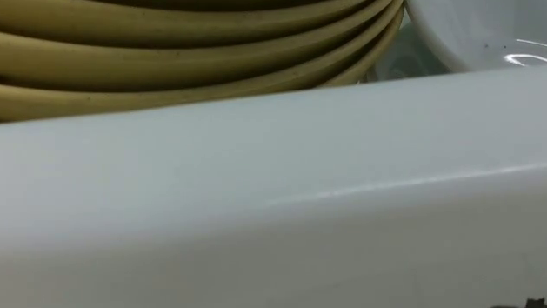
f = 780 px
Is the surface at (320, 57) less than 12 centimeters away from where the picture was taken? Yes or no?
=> no
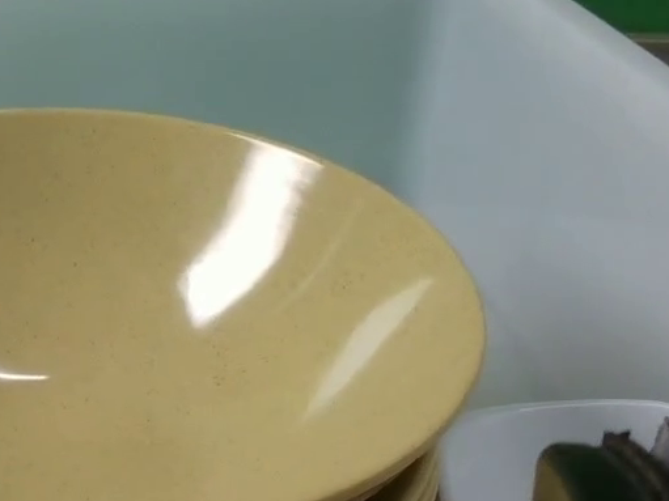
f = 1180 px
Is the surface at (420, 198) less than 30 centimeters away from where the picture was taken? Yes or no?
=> no
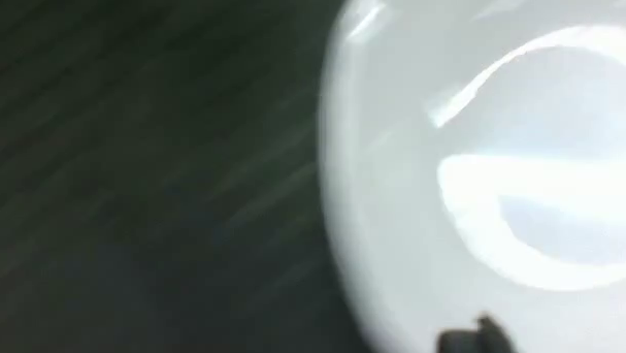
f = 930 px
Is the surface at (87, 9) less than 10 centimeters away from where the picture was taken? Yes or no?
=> no
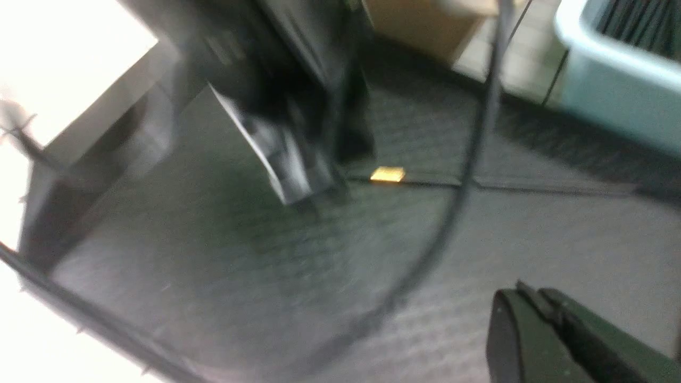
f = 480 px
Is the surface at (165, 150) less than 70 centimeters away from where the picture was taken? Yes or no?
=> yes
